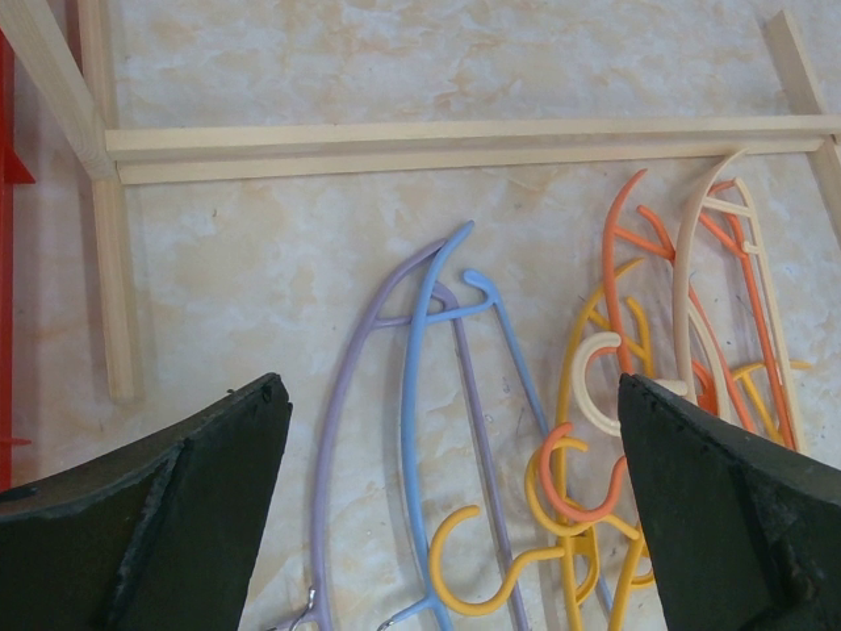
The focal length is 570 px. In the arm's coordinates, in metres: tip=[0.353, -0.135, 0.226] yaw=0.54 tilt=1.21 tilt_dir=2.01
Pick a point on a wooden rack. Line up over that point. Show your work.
Wooden rack: at (193, 154)
Spot straight below the gripper: (359, 456)
Error right in the picture ≈ -0.109 m
Error up in the picture ≈ 0.162 m
Picture right, in the arm's axes = (cos(yaw), sin(yaw)) = (cos(0.54), sin(0.54)) = (0.858, 0.514)
Picture up, in the arm's axes = (-sin(yaw), cos(yaw)) = (-0.514, 0.858)
Move = error right × picture right + error up × picture up = -0.109 × (0.858, 0.514) + 0.162 × (-0.514, 0.858) = (-0.177, 0.083) m
Goal = tip + move = (0.353, -0.135) + (-0.177, 0.083) = (0.176, -0.052) m
Distance to move = √((-0.177)² + 0.083²) = 0.195 m
Lined up already (within 0.02 m)? 0.195 ≥ 0.02, so no
